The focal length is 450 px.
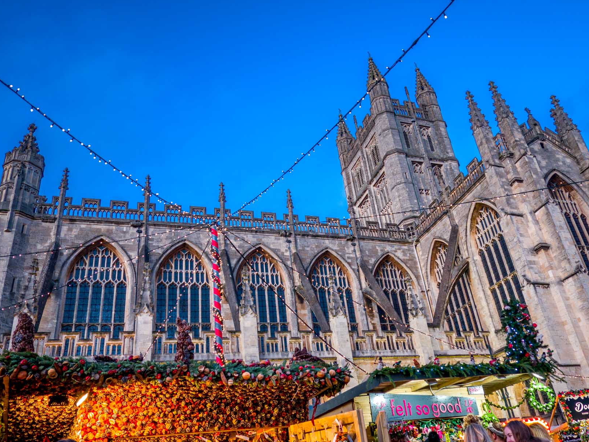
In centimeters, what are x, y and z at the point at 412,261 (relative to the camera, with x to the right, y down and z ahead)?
(655, 226, 2473)

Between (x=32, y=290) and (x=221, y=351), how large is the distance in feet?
38.0

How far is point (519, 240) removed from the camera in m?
17.6

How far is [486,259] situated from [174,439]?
16.2 meters

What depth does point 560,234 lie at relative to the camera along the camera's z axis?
56.1 feet

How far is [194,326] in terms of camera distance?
64.1 ft

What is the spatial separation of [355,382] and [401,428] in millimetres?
7247

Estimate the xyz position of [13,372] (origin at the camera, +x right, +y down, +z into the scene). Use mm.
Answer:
(-3439, 1870, 5766)

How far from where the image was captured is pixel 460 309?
21.3 m

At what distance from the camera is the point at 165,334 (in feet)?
55.8

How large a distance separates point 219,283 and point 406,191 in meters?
21.4

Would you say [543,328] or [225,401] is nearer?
[225,401]

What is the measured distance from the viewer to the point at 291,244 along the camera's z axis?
23.0m

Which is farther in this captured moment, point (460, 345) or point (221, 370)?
point (460, 345)

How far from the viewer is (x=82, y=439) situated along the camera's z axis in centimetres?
826

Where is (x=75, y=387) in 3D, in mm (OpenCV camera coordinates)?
(-3096, 2367, 6605)

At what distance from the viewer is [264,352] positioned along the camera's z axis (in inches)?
658

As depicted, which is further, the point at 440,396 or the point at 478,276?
the point at 478,276

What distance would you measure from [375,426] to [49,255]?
55.7ft

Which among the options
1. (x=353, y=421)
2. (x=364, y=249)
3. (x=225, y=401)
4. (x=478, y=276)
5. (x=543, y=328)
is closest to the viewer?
(x=353, y=421)

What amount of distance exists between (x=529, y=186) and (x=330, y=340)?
10567mm

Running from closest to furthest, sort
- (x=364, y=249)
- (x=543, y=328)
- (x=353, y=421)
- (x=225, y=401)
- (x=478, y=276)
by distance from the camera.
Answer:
(x=353, y=421), (x=225, y=401), (x=543, y=328), (x=478, y=276), (x=364, y=249)

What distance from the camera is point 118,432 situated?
808cm
